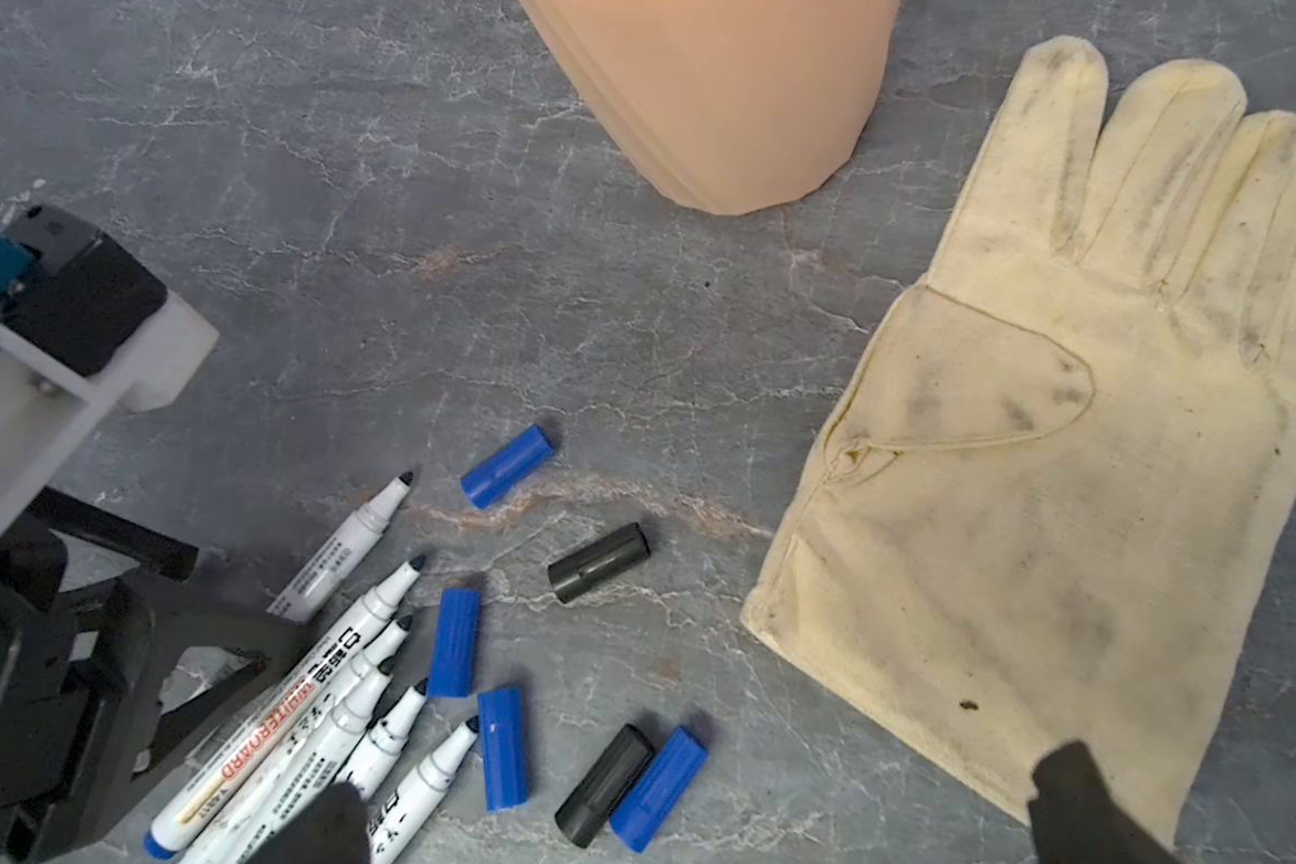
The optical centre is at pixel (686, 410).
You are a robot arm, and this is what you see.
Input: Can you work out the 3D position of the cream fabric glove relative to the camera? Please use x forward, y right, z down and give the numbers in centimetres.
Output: (23.3, 9.6, 5.0)
